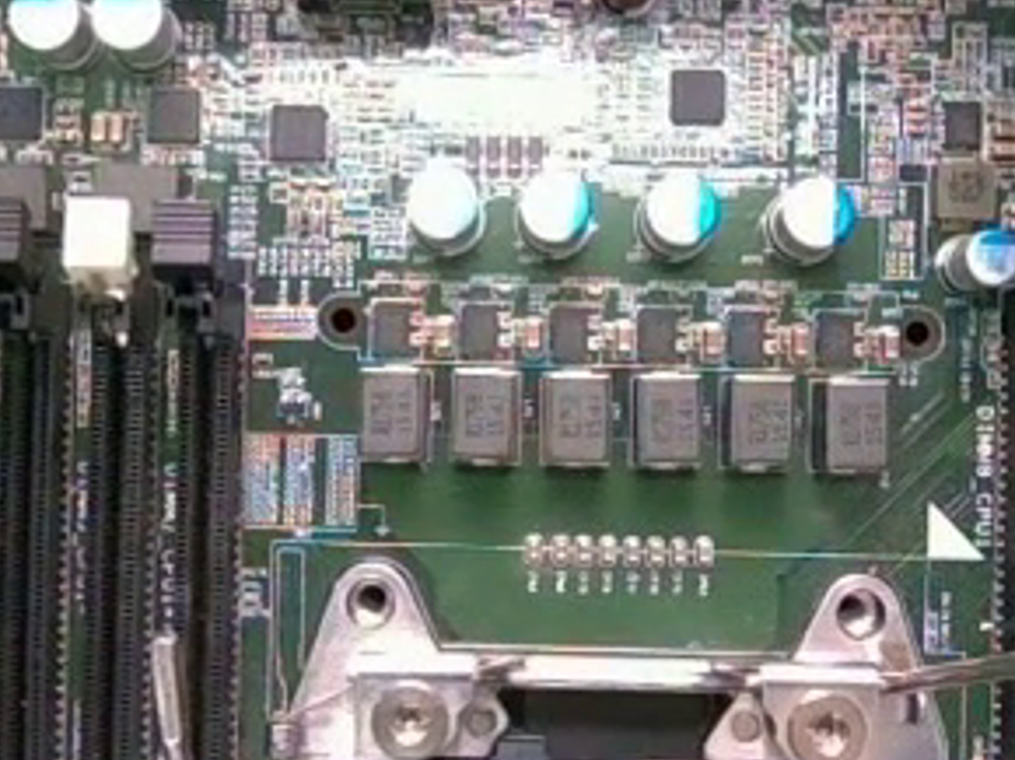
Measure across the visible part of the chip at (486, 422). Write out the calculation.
True size ~ 1.0 cm
Edges: (486, 369), (486, 464)
Apparent size = 464 - 369 = 95 px
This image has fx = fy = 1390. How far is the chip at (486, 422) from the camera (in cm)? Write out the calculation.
Distance from the camera = focal length * true size / apparent size = 1390 * 1.0 / 95 = 14.6 cm
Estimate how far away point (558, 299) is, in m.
0.159
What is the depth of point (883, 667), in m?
0.157
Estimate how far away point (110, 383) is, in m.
0.157
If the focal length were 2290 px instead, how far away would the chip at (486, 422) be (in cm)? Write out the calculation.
Distance from the camera = focal length * true size / apparent size = 2290 * 1.0 / 95 = 24.1 cm
